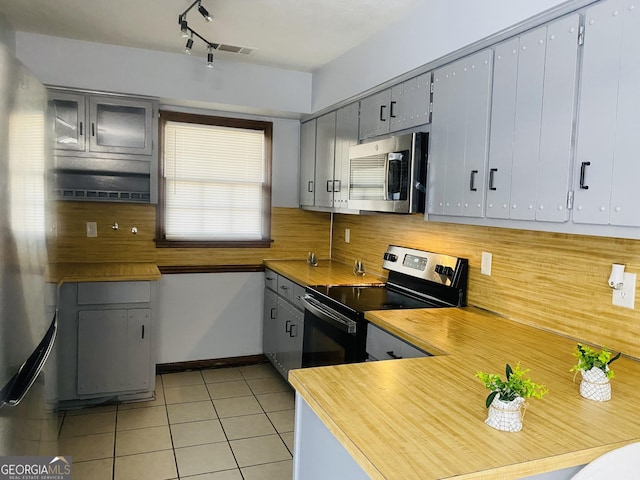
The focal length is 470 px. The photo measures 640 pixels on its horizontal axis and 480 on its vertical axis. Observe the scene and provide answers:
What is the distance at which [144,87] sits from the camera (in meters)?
3.56

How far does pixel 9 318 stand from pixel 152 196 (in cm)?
252

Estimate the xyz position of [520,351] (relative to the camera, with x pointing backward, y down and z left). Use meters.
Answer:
(-1.89, 0.45, -0.81)

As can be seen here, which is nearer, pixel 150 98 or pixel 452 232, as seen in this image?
pixel 452 232

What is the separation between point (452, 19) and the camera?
2.28 meters

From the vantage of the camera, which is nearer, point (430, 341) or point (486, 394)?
point (486, 394)

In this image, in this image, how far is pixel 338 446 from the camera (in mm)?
1337

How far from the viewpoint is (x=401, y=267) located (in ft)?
10.3

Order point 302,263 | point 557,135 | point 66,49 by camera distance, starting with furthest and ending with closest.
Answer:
1. point 302,263
2. point 66,49
3. point 557,135

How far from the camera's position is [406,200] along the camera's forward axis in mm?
2537

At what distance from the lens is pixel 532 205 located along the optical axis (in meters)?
1.82

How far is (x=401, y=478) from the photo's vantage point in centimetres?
99

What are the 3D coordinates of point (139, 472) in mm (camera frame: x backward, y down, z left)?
(-2545, 1257, 976)

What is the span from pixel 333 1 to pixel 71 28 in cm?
184

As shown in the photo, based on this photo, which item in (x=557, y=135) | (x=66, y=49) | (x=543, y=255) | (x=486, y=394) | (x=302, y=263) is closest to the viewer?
(x=486, y=394)

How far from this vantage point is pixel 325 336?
287cm

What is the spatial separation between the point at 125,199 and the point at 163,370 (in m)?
1.49

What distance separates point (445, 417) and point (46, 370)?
4.80 ft

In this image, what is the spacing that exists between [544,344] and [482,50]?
4.35 feet

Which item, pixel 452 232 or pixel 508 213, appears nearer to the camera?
pixel 508 213

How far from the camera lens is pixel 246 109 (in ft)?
13.0

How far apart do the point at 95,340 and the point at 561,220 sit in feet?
9.84

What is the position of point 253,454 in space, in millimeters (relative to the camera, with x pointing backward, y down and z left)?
(-2768, 1261, 391)
